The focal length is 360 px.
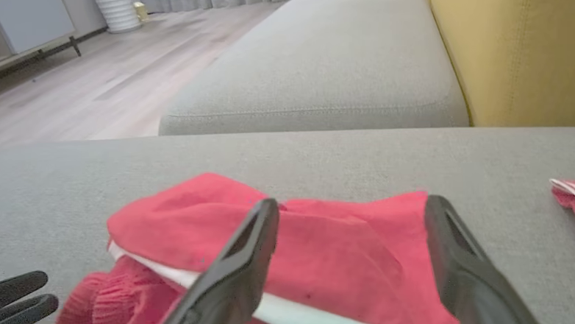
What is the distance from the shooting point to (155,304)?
20.0cm

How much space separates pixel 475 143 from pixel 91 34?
3691 mm

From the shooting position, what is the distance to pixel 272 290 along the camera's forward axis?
174mm

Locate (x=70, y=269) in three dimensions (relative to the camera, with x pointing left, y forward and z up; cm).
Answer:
(16.8, 30.5, -8.4)

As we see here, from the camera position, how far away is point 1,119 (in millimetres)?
1940

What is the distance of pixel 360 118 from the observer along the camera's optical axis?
1.906ft

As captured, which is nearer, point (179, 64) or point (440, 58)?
point (440, 58)

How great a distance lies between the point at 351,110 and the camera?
0.585 m

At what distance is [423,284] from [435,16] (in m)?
1.121

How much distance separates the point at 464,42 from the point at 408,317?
63.7cm

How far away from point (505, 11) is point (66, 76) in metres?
2.554

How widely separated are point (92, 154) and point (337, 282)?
438 millimetres

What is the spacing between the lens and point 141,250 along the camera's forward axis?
203mm

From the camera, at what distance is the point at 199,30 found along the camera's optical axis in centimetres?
305.1

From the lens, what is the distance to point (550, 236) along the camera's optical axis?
23.1 centimetres

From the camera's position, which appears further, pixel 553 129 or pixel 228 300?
pixel 553 129

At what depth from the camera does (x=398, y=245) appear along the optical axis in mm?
221

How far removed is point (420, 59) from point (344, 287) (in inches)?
24.06

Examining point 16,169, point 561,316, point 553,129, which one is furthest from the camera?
point 16,169

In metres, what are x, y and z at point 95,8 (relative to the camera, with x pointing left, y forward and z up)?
(1.622, 3.400, 1.306)

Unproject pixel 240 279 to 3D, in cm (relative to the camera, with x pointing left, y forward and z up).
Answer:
(1.0, 8.2, -2.6)

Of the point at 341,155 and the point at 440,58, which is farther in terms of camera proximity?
the point at 440,58

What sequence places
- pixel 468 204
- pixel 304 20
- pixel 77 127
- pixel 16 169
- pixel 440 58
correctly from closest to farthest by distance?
1. pixel 468 204
2. pixel 16 169
3. pixel 440 58
4. pixel 304 20
5. pixel 77 127
